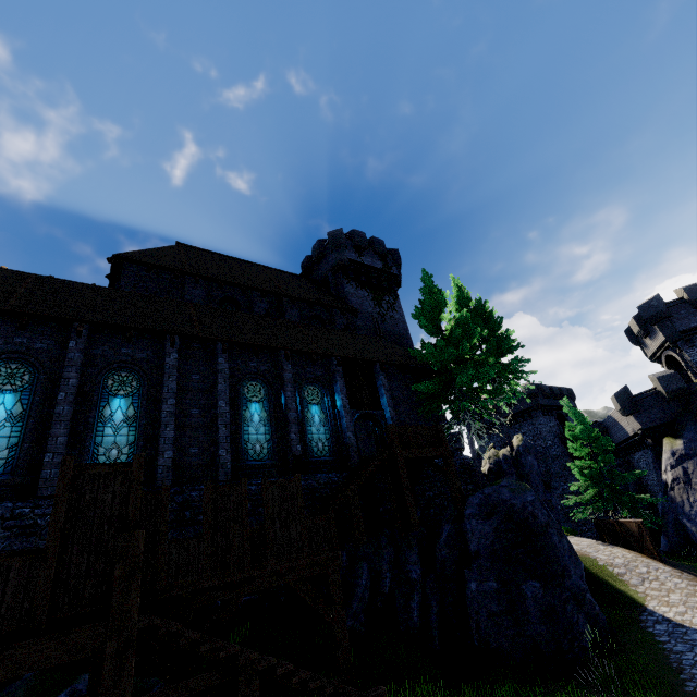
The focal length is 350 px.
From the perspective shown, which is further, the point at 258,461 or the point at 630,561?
the point at 630,561

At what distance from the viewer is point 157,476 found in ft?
38.1

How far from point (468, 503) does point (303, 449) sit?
7.34 metres

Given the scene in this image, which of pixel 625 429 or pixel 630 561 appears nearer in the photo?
pixel 630 561

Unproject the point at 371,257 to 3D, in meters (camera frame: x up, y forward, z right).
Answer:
(8.06, 30.89, 2.08)

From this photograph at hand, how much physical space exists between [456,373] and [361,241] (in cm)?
1627

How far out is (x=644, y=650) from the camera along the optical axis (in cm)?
1236

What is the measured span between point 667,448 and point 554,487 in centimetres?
1699

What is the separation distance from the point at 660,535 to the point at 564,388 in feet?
73.4

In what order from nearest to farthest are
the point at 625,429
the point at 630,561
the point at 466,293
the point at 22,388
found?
1. the point at 22,388
2. the point at 630,561
3. the point at 466,293
4. the point at 625,429

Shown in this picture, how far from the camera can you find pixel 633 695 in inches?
389

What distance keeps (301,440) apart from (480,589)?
9.05 m

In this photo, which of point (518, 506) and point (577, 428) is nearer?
point (518, 506)

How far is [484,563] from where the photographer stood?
13469 mm

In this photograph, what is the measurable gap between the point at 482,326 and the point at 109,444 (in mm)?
21541

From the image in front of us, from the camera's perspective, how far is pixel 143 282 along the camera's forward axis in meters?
18.4

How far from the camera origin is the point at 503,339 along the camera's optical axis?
22484 mm

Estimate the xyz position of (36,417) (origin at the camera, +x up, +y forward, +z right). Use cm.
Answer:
(-215, 1085, -972)

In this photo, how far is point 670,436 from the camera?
25.2 metres

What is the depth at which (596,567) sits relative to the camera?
18938 millimetres

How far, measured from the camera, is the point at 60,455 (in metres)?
10.5

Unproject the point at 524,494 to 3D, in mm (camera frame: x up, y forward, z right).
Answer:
(-6055, 14406, 7271)

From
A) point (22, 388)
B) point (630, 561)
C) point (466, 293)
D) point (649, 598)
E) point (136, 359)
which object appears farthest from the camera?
point (466, 293)
